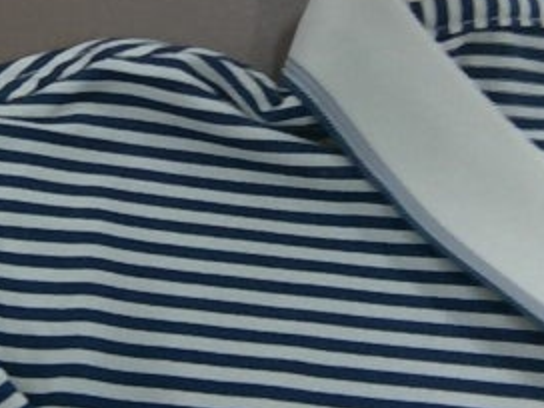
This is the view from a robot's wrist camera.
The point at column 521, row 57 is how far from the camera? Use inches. 10.2 inches.
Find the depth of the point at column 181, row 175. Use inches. 8.9 inches.
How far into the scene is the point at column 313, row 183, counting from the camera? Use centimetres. 22.9 centimetres.
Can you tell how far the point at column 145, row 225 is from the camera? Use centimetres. 21.8 centimetres.
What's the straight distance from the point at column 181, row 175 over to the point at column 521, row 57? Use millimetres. 100 millimetres.
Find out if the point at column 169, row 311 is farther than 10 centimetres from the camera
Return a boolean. True
